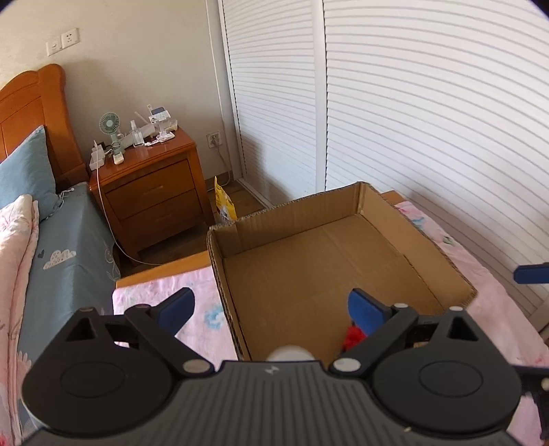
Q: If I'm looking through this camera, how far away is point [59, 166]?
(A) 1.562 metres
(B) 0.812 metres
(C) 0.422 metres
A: (B) 0.812 metres
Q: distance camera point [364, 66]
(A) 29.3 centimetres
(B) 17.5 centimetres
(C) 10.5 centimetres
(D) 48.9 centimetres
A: (D) 48.9 centimetres
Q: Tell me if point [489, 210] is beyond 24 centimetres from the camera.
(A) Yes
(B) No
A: (A) Yes
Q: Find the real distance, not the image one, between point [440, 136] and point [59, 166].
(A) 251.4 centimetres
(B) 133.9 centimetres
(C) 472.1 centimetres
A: (B) 133.9 centimetres
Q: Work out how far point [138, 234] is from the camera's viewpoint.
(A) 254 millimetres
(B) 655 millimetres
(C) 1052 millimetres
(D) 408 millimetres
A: (C) 1052 millimetres
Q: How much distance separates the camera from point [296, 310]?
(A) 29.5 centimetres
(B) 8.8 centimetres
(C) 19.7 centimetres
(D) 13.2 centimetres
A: (A) 29.5 centimetres
